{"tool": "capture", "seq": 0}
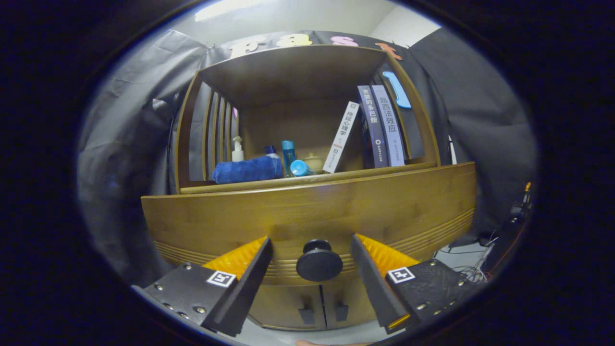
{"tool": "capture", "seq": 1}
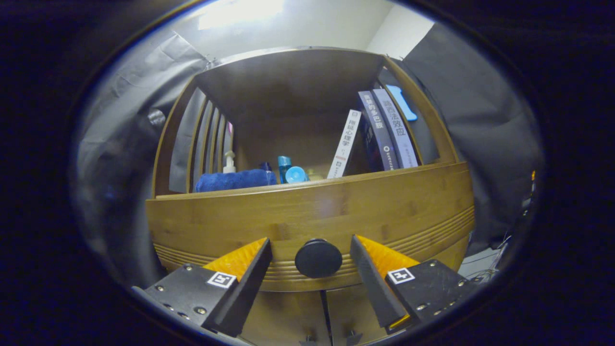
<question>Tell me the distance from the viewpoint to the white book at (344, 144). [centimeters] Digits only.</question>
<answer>38.6</answer>
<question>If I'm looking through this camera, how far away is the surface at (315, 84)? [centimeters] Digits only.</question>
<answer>42.0</answer>
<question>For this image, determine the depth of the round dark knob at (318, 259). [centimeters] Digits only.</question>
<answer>11.5</answer>
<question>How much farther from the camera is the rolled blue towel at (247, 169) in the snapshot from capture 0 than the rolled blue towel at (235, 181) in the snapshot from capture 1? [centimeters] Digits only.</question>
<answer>6.5</answer>
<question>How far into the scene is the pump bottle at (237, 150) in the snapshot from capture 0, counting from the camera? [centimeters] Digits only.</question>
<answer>51.4</answer>
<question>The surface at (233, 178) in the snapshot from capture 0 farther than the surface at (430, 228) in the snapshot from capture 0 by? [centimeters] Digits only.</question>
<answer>18.0</answer>
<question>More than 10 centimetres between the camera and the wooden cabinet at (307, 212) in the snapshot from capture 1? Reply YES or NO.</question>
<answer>YES.</answer>
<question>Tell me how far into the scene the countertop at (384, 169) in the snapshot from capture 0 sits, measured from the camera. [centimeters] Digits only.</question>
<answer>24.7</answer>
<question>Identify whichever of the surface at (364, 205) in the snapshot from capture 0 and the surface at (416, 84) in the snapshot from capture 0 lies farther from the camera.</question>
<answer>surface at (416, 84) in the snapshot from capture 0</answer>
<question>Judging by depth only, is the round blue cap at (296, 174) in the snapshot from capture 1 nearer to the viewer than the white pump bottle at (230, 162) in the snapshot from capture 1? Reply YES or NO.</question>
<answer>YES.</answer>
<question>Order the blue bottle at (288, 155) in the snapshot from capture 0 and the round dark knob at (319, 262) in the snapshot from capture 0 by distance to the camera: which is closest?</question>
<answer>round dark knob</answer>
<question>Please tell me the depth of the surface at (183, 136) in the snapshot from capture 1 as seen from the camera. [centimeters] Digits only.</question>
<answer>55.3</answer>
